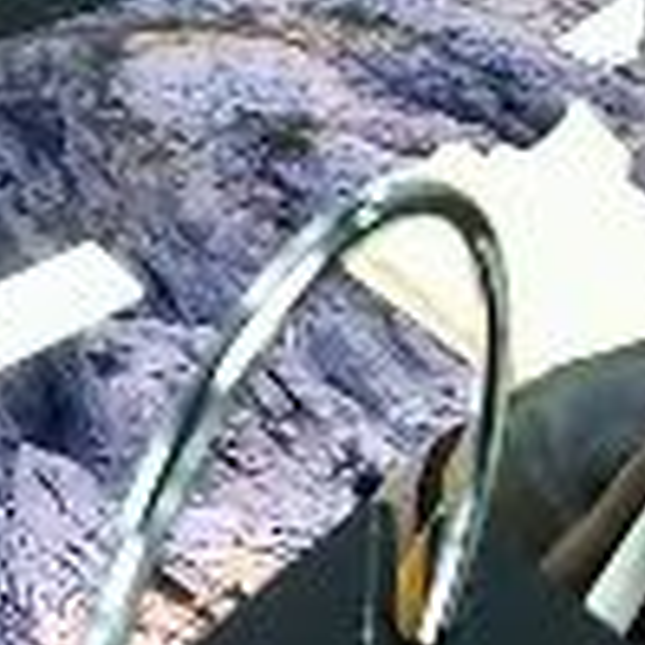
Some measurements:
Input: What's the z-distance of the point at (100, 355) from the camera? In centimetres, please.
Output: 72.2 cm
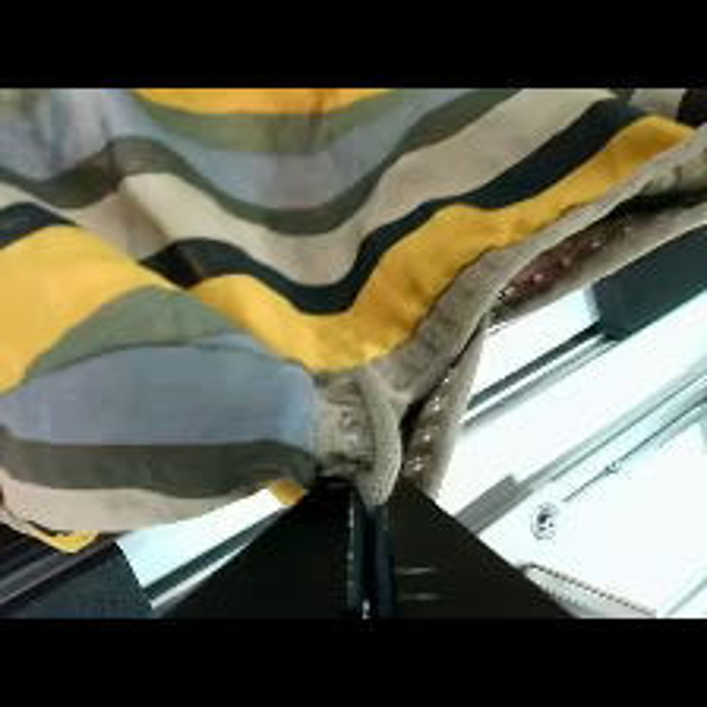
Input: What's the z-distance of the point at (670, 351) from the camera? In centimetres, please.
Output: 44.9 cm
